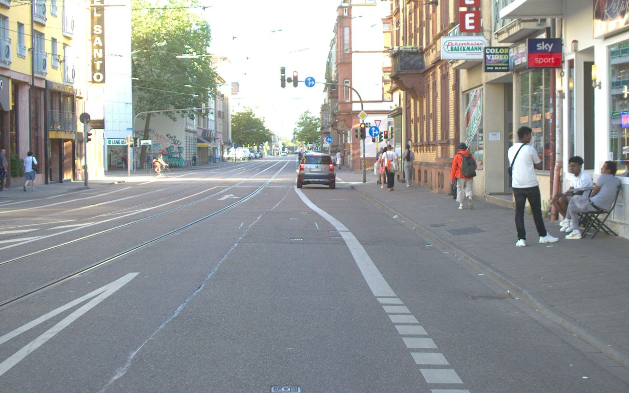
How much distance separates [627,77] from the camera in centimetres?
1809

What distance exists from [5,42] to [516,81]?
85.6ft

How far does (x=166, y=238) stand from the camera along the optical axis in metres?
20.2

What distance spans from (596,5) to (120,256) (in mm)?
9180

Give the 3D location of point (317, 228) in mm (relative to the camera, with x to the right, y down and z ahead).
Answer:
(100, 729, 22762)

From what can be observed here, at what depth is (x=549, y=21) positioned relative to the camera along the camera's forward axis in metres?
22.6

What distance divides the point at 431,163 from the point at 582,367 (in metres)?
37.3

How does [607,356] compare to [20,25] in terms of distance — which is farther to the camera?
[20,25]

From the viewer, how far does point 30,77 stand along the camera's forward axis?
5321 centimetres

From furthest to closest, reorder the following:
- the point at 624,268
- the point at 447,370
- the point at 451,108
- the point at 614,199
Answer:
1. the point at 451,108
2. the point at 614,199
3. the point at 624,268
4. the point at 447,370

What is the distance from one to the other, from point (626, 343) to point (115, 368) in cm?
416

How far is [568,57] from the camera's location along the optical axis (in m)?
21.0

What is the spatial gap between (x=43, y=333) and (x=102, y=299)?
2131 millimetres

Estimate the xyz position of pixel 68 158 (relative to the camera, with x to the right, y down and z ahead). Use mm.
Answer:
(-13212, -1832, 60873)

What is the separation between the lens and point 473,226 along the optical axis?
2178 cm

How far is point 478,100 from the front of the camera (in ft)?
110

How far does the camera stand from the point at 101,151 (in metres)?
70.9

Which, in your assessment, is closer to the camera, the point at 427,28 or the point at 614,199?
the point at 614,199

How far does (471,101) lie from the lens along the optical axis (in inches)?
1377

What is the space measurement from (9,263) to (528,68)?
14.0m

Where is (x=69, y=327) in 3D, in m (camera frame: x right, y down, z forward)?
(-2.16, 1.19, 10.00)

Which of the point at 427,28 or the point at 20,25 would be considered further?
the point at 20,25

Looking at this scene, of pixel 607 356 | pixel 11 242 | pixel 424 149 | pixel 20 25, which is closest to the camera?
pixel 607 356
